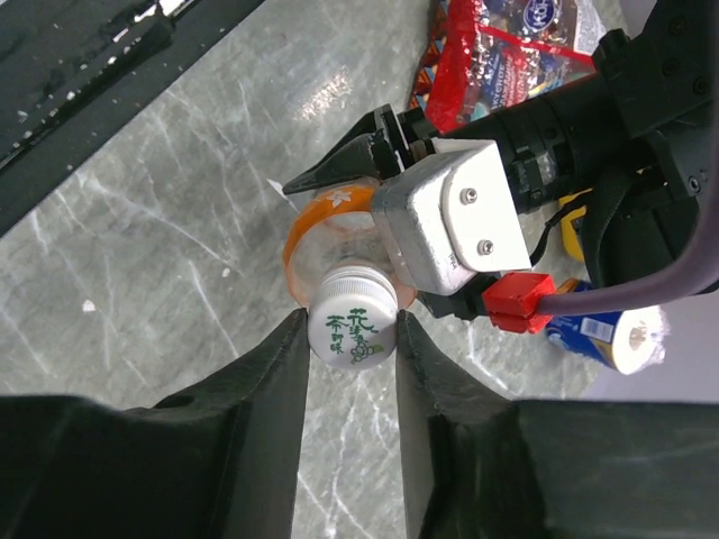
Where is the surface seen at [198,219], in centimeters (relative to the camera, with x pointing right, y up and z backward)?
(-14.1, 4.0, -36.8)

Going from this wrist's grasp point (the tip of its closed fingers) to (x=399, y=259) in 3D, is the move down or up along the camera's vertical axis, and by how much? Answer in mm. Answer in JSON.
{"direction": "up", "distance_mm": 21}

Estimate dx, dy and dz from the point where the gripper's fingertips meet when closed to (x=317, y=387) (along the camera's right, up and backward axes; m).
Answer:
(-0.047, -0.107, -0.308)

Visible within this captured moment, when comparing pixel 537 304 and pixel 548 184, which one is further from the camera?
pixel 548 184

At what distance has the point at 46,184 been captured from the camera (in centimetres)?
31.4

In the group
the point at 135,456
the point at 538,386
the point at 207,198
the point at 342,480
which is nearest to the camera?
the point at 135,456

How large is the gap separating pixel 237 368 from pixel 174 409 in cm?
2.5

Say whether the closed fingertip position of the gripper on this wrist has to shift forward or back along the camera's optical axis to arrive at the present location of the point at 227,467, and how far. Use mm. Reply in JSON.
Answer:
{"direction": "back", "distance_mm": 89}

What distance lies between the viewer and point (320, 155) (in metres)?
0.410

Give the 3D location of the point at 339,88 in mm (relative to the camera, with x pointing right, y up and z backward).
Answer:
(-26, 165, -407)

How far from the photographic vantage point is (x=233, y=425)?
0.063 meters

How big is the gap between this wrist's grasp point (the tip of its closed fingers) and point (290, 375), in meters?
0.048

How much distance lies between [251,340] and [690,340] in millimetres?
666

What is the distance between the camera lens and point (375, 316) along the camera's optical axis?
13.8 cm

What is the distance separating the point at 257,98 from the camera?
0.372 meters

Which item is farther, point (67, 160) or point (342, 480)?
point (342, 480)

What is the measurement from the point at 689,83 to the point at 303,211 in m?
0.157

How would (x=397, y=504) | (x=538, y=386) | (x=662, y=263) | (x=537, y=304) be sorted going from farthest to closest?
(x=538, y=386), (x=397, y=504), (x=662, y=263), (x=537, y=304)

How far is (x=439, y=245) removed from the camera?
0.149m

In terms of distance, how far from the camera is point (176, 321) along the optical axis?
0.374 m

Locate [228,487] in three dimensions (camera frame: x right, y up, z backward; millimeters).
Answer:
(-20, -31, -62)

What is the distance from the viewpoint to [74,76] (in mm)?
308

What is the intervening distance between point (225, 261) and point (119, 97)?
0.148 m

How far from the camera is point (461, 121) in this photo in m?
0.444

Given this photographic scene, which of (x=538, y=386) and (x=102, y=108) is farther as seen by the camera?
(x=538, y=386)

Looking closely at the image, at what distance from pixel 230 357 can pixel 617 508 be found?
1.334 feet

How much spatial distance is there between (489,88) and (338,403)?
360mm
